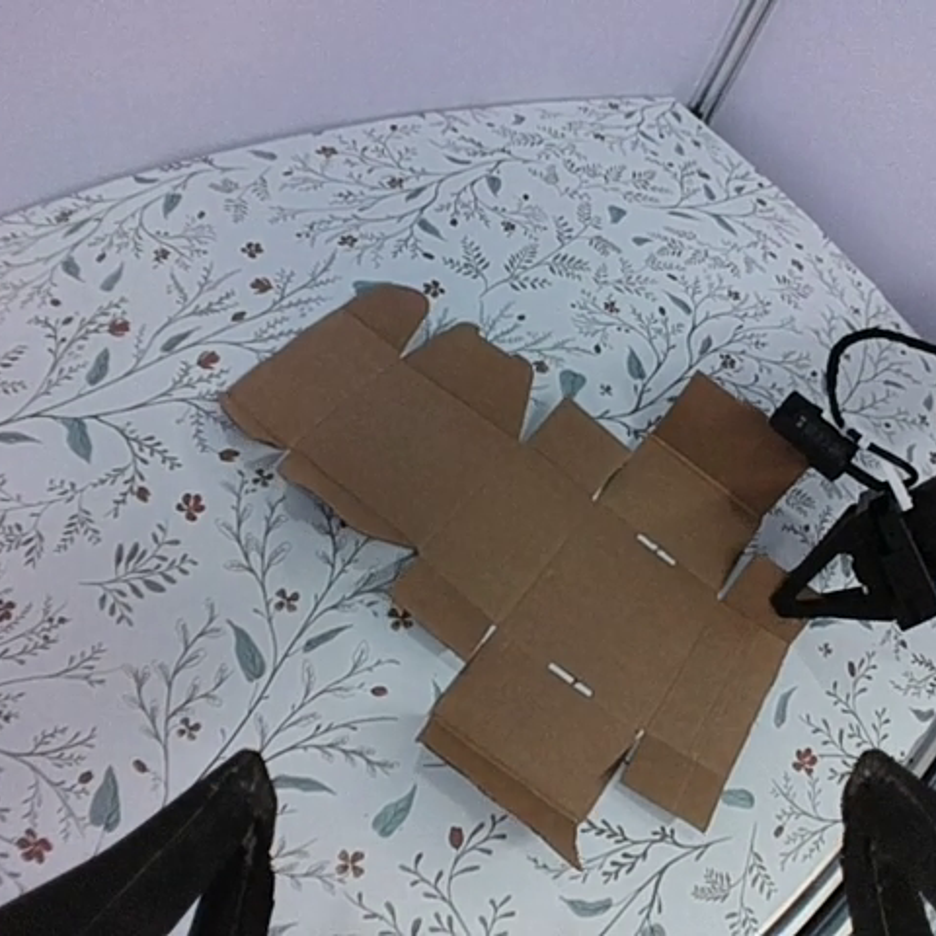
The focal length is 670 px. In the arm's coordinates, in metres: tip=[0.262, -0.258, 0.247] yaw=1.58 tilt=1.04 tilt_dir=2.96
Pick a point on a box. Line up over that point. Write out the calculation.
Box: pixel (570, 570)
Going straight down, the gripper lands at: (399, 824)
Gap right in the image ≈ 0.087 m
Gap up in the image ≈ 0.152 m
Image right, in the arm's axes = (cos(yaw), sin(yaw)) = (cos(1.58), sin(1.58)) = (-0.009, 1.000)
Image up, in the arm's axes = (-sin(yaw), cos(yaw)) = (-1.000, -0.009)
Move = gap right × image right + gap up × image up = 0.087 × (-0.009, 1.000) + 0.152 × (-1.000, -0.009) = (-0.153, 0.086) m
Target = tip + move = (0.262, -0.258) + (-0.153, 0.086) = (0.109, -0.172) m
Length of the move = √((-0.153)² + 0.086²) = 0.176 m
Lined up already (within 0.02 m)? 0.176 ≥ 0.02, so no
